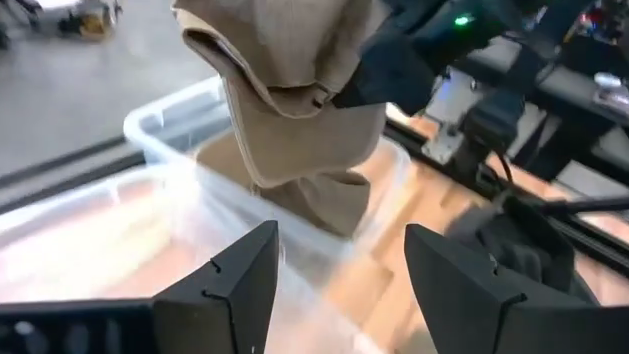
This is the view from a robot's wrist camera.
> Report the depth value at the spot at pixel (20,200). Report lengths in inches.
14.3 inches
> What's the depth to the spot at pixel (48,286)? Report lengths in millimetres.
328 millimetres
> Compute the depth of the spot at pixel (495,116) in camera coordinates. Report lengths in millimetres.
513 millimetres
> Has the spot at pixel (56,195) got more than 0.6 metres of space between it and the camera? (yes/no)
No
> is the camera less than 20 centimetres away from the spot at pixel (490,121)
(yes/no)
No
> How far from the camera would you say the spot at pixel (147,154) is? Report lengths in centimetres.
35.3 centimetres
